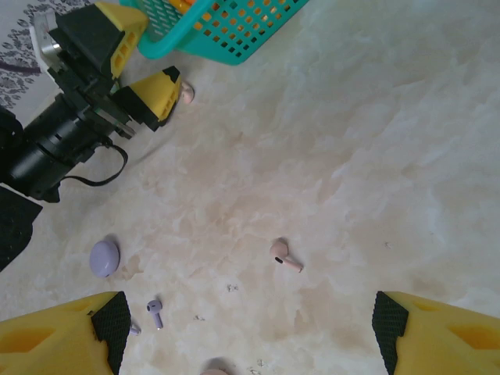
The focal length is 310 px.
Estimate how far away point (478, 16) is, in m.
0.218
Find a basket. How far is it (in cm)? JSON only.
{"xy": [223, 31], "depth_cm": 27.1}
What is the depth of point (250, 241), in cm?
29.7
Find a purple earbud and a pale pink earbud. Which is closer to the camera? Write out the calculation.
Purple earbud: at (153, 306), depth ≈ 34.4 cm
Pale pink earbud: at (278, 250), depth ≈ 26.9 cm
Compare the depths: 26.9 < 34.4
Closer: pale pink earbud
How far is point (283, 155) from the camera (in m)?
0.291
